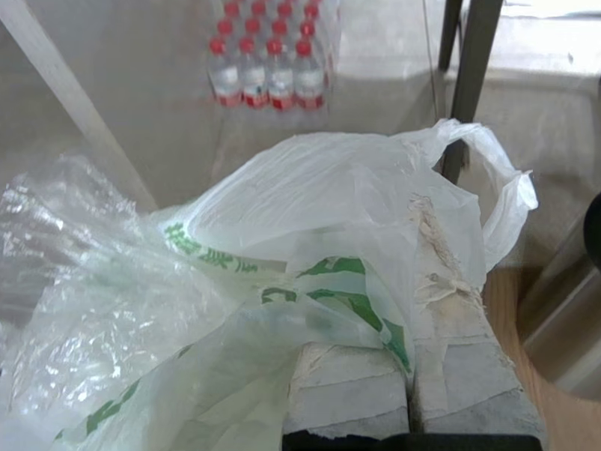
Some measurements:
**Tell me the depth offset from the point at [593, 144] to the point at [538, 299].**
-28.9 cm.

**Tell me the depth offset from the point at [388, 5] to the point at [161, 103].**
-52.8 cm.

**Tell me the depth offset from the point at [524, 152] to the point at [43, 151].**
17.2 cm.

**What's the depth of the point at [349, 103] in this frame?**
117.8 cm.

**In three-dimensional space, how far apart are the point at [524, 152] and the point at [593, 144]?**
16.1 cm.

